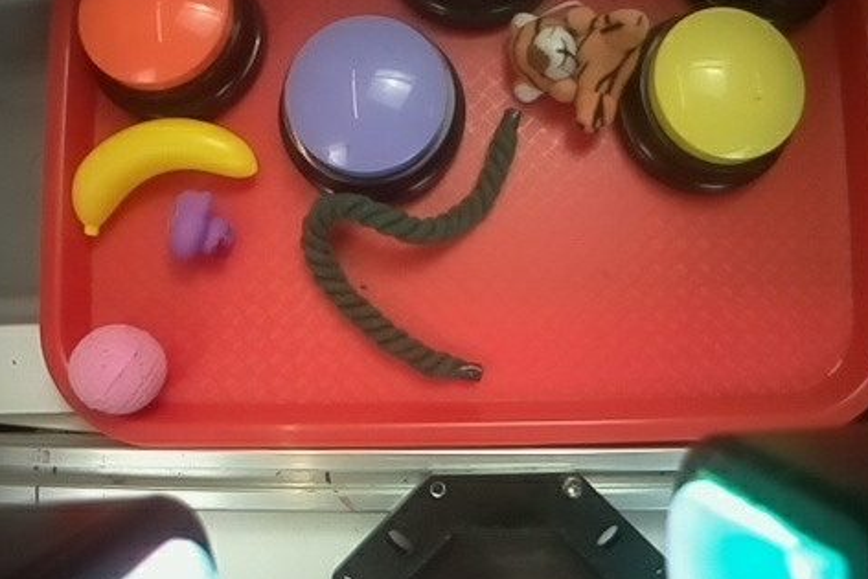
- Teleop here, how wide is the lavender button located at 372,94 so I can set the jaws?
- Roughly 7.6 centimeters.
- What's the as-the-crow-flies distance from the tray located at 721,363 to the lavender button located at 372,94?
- Roughly 20.7 centimeters.
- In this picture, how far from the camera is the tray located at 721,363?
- Roughly 29.4 centimeters.
